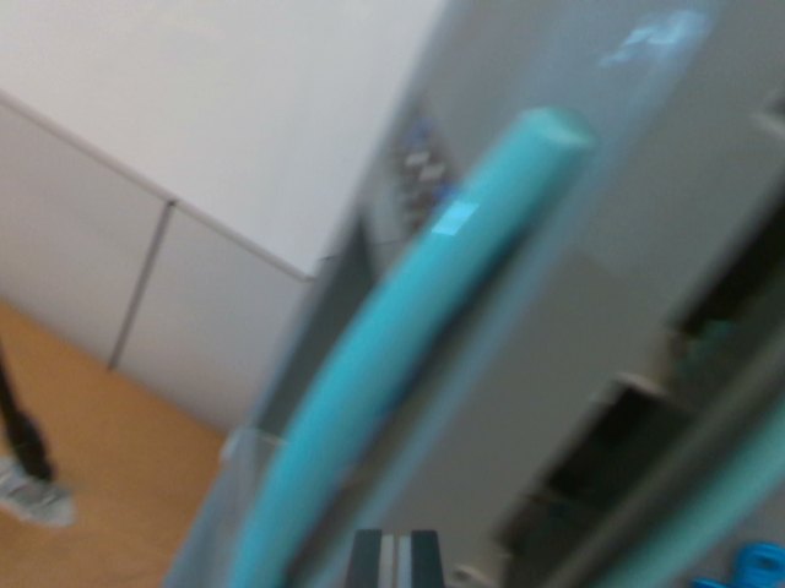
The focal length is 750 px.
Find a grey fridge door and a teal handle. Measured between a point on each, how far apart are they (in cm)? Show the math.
Grey fridge door: pixel (577, 319), depth ≈ 21.0 cm
Teal handle: pixel (405, 331), depth ≈ 22.3 cm
Offset in the image plane ≈ 4.8 cm
Depth offset = 22.3 - 21.0 = 1.3 cm
Distance = √(offset in the image plane² + depth offset²) = √(4.8² + 1.3²) = 5.0 cm
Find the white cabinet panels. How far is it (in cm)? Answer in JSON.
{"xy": [184, 282], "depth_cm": 66.9}
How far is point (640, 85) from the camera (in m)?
0.182
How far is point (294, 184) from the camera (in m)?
0.604
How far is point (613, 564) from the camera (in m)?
0.364
